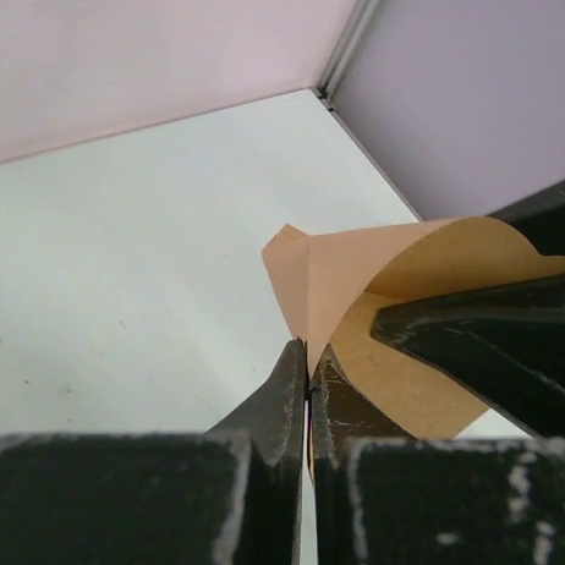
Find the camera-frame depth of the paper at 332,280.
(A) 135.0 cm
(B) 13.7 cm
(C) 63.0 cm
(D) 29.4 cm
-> (B) 13.7 cm
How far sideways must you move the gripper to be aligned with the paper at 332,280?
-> 0.6 cm right
